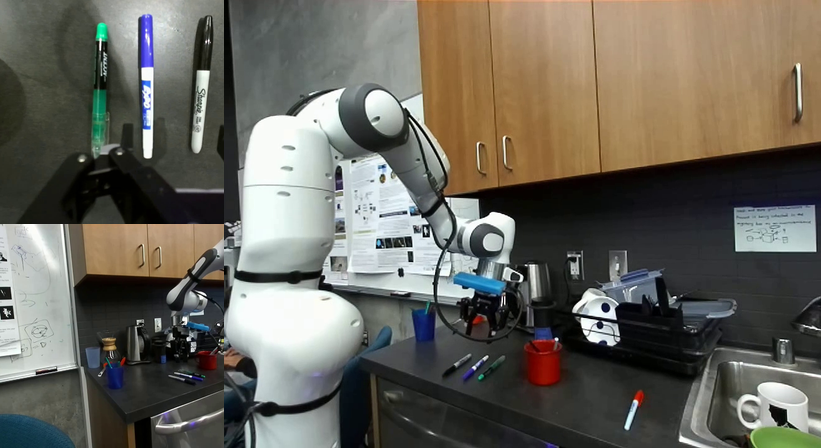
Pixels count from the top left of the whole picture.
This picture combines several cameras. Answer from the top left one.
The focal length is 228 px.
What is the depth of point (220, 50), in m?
0.23
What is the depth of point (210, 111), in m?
0.24
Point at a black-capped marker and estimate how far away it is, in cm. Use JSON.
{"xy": [202, 84], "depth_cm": 22.0}
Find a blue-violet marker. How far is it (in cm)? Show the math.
Location: (147, 87)
Edge pixels: (146, 14), (149, 158)
Apparent size = sqrt((149 - 146)**2 + (158 - 14)**2) = 144 px
Physical size ~ 13.5 cm
Distance from the camera = focal length * physical size / apparent size = 228 * 13.5 / 144 = 21.4 cm
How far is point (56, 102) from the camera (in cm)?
20.7
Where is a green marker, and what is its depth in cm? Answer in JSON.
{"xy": [99, 93], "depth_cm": 20.3}
